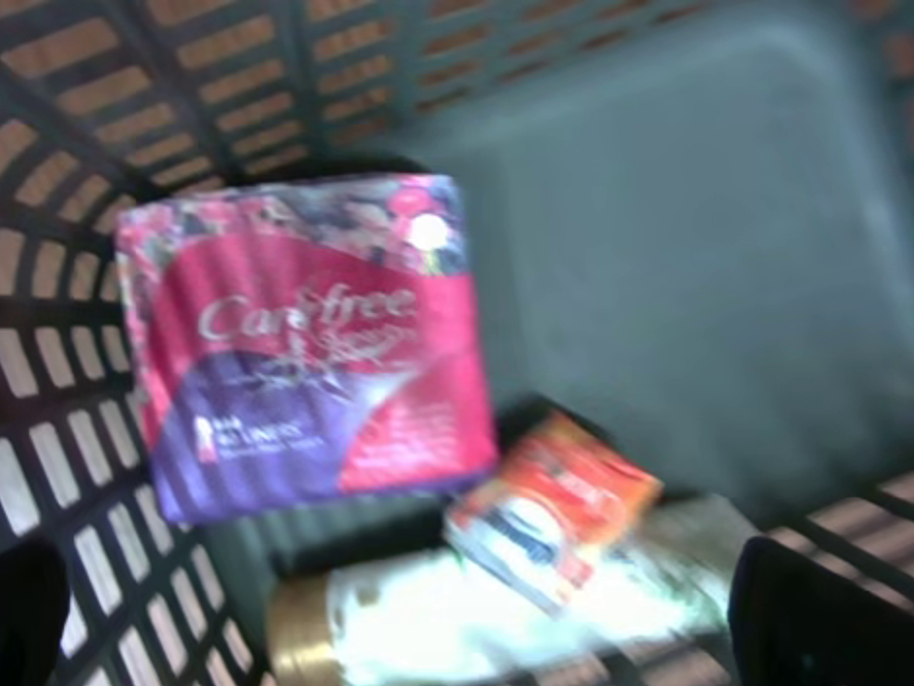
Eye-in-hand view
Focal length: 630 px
Horizontal move in the image needed to bring the small orange pack @ <553, 510> to the pink Carefree packet @ <317, 333>: left.
Vertical direction of the small orange pack @ <553, 510> from the pink Carefree packet @ <317, 333> in the frame: down
